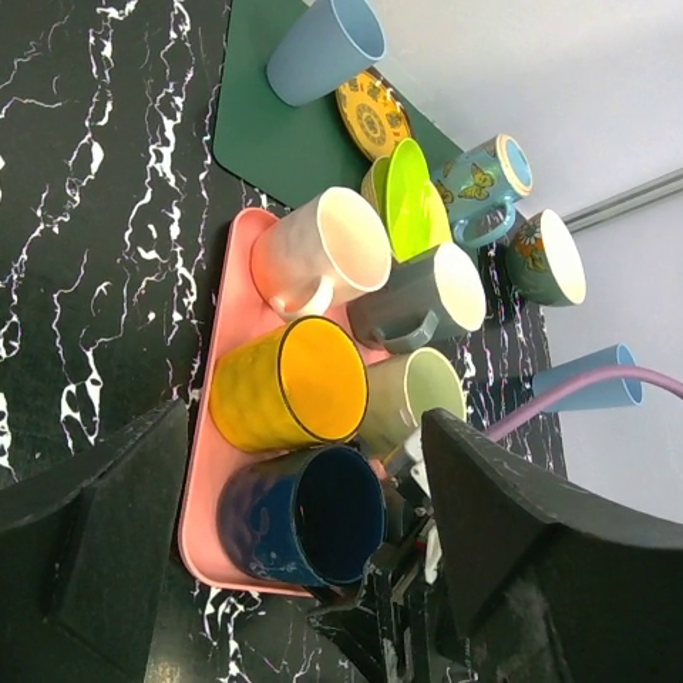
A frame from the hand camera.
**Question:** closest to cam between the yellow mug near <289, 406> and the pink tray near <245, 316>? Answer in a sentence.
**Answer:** The yellow mug is nearer the lens.

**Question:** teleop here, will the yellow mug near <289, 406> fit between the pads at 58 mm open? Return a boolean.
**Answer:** False

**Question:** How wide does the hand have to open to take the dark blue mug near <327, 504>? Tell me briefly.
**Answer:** Just about 114 mm.

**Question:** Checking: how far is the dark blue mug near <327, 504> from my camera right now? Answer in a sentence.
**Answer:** Its depth is about 405 mm.

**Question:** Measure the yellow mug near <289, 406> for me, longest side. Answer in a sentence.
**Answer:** I'd say 111 mm.

